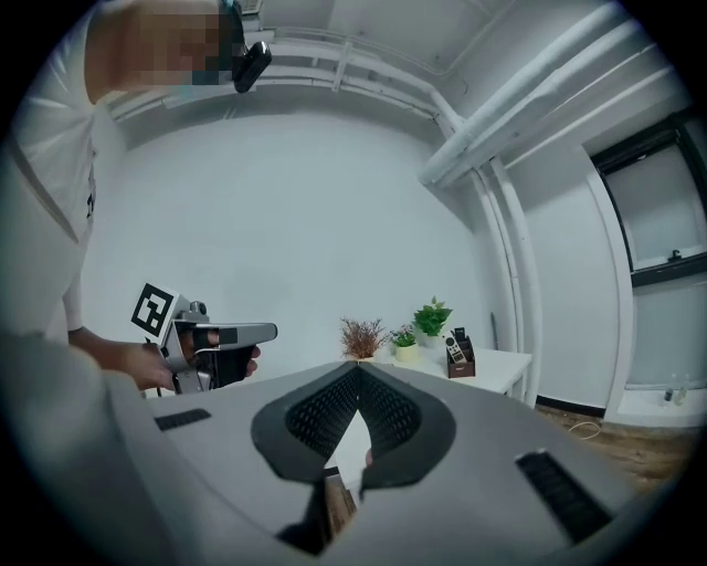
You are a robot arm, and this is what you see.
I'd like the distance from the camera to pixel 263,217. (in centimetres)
The depth of pixel 263,217 is 84.5cm.
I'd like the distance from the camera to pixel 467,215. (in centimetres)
The depth of pixel 467,215 is 138.3cm.
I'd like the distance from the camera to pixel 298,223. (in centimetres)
The depth of pixel 298,223 is 90.0cm.
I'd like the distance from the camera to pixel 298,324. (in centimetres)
The depth of pixel 298,324 is 82.5cm.
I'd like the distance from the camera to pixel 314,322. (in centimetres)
The depth of pixel 314,322 is 85.0cm.
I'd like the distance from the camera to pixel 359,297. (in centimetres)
The depth of pixel 359,297 is 94.3cm.
